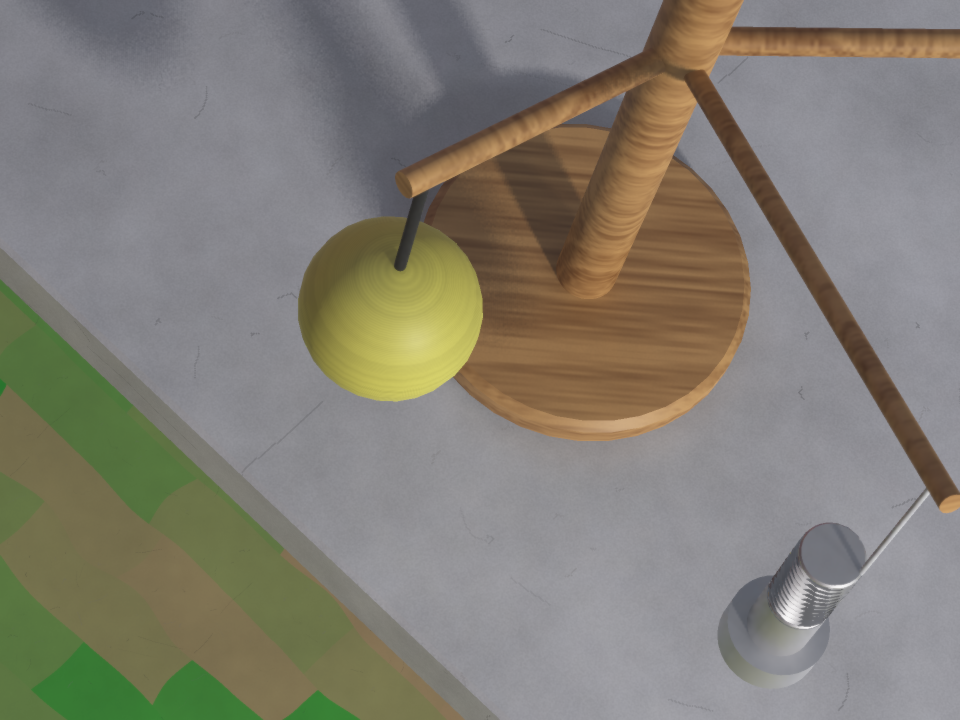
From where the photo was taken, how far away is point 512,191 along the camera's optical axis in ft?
3.326

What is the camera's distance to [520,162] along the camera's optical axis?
1019mm

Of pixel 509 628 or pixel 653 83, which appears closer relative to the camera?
pixel 653 83

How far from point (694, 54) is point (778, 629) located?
16.7 centimetres

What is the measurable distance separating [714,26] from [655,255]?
0.625ft

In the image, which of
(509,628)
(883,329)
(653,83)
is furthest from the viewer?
(883,329)

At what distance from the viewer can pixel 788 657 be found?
86.6cm

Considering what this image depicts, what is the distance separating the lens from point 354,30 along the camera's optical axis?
1046mm

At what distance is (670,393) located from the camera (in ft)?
3.257

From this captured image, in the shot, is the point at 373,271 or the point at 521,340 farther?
the point at 521,340

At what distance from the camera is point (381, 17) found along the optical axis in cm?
104.9

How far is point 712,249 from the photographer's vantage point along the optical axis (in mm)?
1017

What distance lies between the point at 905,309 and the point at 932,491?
299mm

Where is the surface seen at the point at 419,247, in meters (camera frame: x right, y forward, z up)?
(-0.018, 0.883, 0.034)

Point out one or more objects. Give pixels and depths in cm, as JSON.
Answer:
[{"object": "bolt", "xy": [791, 609], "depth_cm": 83.4}]

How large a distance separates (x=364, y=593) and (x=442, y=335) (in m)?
0.123

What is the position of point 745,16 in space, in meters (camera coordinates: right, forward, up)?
(0.097, 1.072, 0.125)

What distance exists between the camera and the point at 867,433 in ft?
3.325
